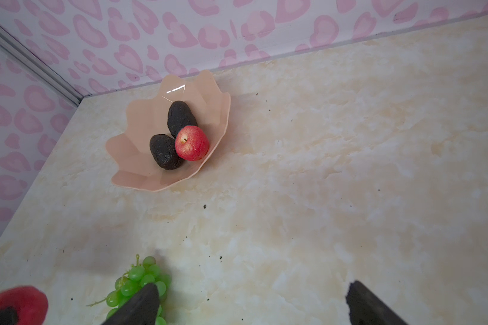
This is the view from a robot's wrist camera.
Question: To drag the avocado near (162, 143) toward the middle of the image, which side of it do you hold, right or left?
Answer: right

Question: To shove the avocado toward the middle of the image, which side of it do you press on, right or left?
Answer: left

